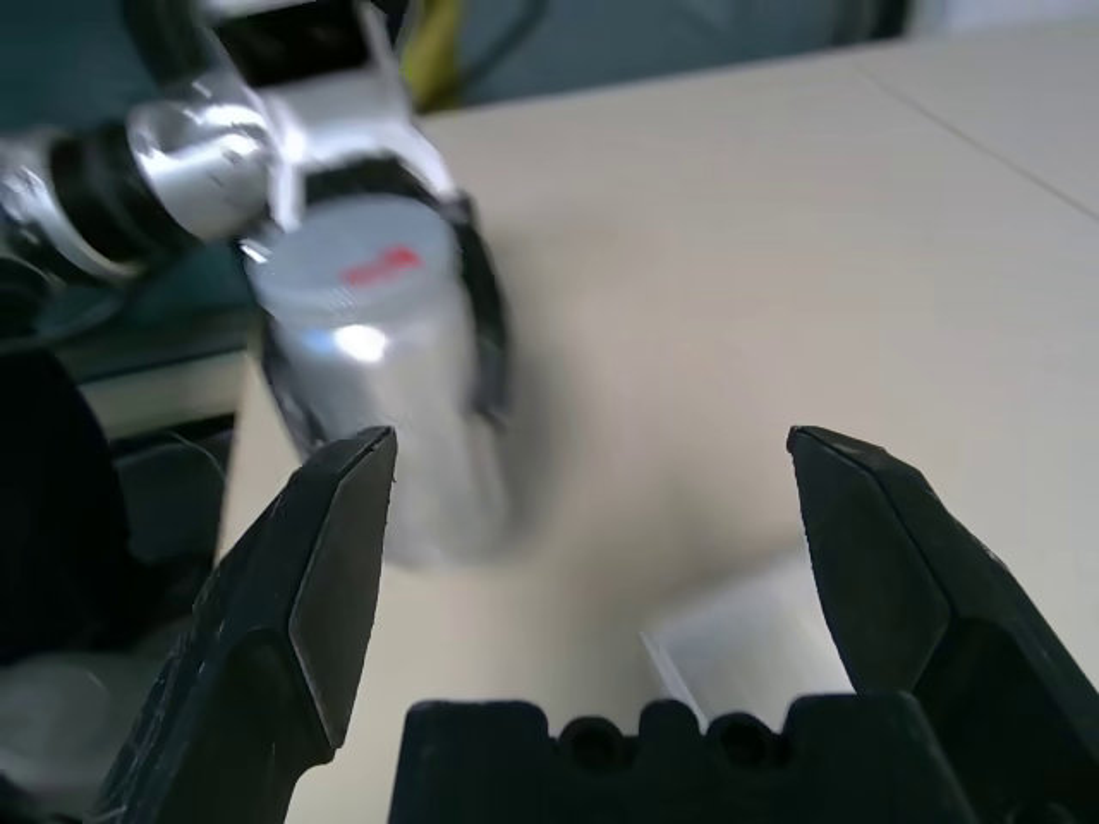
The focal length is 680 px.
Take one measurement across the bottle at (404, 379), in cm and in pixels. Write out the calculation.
Actual span: about 6.0 cm
Opposite edges: (279, 405), (476, 365)
Apparent span = sqrt((476 - 279)^2 + (405 - 365)^2) = 201 px
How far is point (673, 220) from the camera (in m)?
0.52
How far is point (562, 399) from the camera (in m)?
0.39
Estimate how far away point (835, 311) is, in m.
0.42
